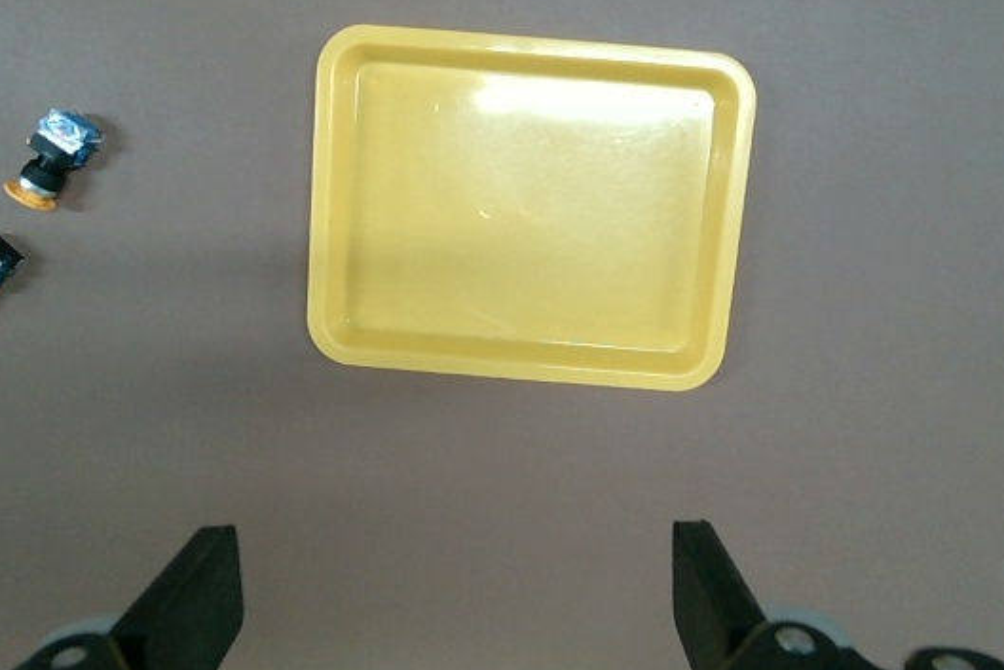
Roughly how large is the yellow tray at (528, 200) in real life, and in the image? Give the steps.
Actual span ≈ 33.0 cm
Opposite edges: (314, 192), (738, 224)
Span in pixels = √((738 − 314)² + (224 − 192)²) = 425 px
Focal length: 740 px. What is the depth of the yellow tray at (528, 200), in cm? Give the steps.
Depth = focal length × actual span / span in pixels = 740 × 33.0 / 425 = 57.5 cm
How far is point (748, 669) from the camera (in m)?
0.099
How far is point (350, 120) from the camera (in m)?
0.583
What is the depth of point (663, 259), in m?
0.600
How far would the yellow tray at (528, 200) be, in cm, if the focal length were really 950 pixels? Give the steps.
Depth = focal length × actual span / span in pixels = 950 × 33.0 / 425 = 73.8 cm
